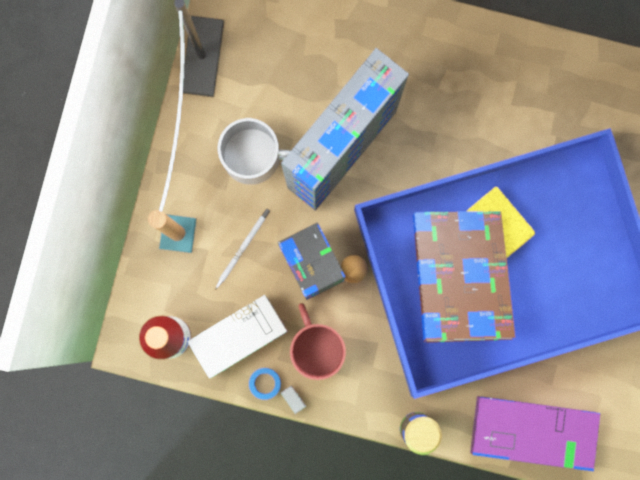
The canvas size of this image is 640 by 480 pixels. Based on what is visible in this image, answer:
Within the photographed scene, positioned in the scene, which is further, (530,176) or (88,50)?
(530,176)

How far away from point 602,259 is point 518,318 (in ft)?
0.522

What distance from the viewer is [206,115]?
1.998m

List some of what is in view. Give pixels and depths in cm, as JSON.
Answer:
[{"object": "pen", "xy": [243, 247], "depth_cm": 197.4}]

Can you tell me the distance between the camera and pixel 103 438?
281.7 cm

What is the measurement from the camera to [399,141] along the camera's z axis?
199.4 cm

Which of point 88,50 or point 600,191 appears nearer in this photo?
point 88,50

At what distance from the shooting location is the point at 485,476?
110.61 inches

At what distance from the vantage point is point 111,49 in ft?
5.865

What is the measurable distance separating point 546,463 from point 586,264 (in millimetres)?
311

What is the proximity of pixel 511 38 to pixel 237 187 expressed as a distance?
0.488 meters

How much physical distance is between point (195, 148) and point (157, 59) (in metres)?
0.242

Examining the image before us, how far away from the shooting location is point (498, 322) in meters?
1.875

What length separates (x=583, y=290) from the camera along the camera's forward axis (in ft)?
6.476

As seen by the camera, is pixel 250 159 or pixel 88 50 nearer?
pixel 88 50

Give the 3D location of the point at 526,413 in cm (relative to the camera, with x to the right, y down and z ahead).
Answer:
(31.0, 26.0, 192.4)

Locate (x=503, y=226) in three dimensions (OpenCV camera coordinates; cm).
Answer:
(27.8, -2.0, 194.1)

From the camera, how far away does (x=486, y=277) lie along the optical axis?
1893 millimetres
